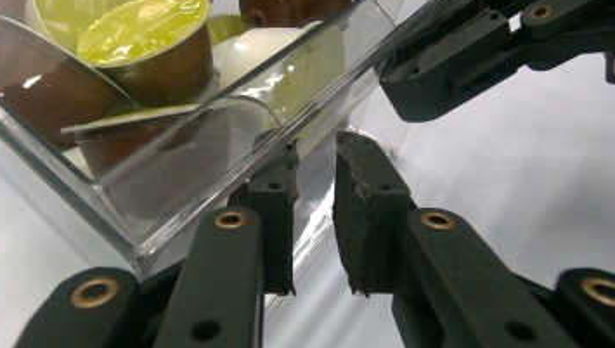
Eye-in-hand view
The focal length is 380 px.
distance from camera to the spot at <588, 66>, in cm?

Approximately 30.3 cm

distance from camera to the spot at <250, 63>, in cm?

Approximately 13.0 cm

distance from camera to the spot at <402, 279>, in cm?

Approximately 6.8 cm

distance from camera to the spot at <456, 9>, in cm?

Approximately 13.5 cm

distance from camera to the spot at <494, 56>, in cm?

Approximately 12.0 cm

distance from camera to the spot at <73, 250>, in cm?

Approximately 17.1 cm

